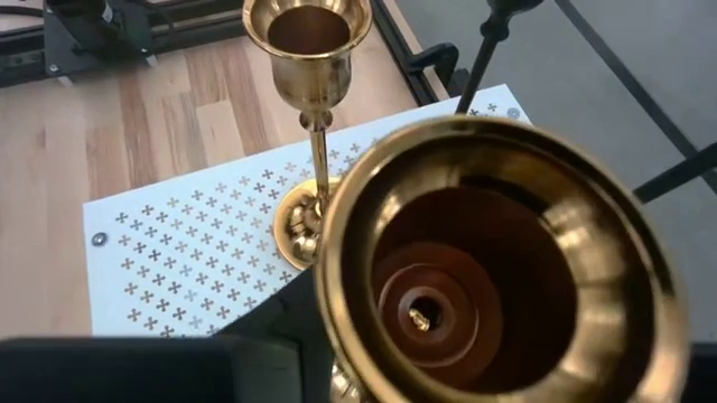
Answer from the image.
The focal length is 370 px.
Relative to the gripper, where exactly is the shiny gold holder at <307, 31>: left/right, above/below, ahead/behind?
(A) left 2.5 centimeters, down 6.5 centimeters, forward 1.7 centimeters (B) right 2.5 centimeters, down 6.5 centimeters, forward 1.7 centimeters (C) right 2.5 centimeters, up 6.5 centimeters, forward 1.7 centimeters (D) left 2.5 centimeters, up 6.5 centimeters, forward 1.7 centimeters
D
